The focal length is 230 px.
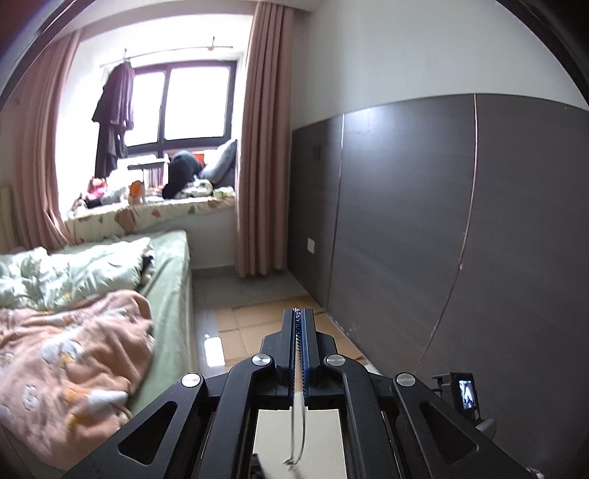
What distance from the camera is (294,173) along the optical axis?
165.4 cm

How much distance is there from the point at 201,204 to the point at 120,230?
0.69 meters

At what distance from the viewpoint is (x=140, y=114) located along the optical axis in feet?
5.68

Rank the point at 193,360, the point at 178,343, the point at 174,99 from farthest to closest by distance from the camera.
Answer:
1. the point at 174,99
2. the point at 193,360
3. the point at 178,343

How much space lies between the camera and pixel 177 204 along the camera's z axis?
4.881ft

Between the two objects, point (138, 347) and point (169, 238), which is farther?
point (169, 238)

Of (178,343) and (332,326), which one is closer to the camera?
(178,343)

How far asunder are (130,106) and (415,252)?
8.278ft

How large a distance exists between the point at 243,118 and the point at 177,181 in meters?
0.79

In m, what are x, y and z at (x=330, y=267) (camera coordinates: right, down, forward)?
(0.204, 0.065, 1.320)

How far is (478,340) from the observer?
0.49 m

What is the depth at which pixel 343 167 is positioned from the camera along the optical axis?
1089 millimetres

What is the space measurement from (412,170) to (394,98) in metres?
0.33

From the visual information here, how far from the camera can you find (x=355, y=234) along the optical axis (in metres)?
1.07

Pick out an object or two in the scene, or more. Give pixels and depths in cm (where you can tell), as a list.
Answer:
- dark panelled wall (441, 221): 61.5 cm
- pink blanket (66, 350)
- thin silver chain (297, 431)

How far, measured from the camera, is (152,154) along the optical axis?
6.474 ft

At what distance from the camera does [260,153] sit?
144.8 centimetres

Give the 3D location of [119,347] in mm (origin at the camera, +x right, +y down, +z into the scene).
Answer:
(-418, 215, 382)
